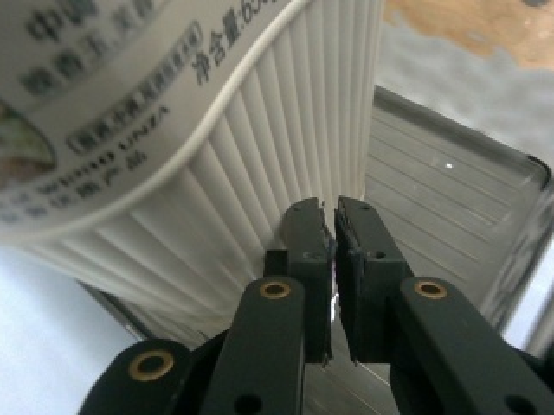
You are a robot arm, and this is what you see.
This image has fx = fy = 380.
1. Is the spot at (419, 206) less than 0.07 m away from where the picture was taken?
No.
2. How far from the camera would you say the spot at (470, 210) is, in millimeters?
161 mm.
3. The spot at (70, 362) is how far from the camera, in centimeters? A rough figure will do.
16 cm.
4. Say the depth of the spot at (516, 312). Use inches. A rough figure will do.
6 in.
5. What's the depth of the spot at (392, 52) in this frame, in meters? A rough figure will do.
0.18 m.
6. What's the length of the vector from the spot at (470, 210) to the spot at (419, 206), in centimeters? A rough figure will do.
2 cm.
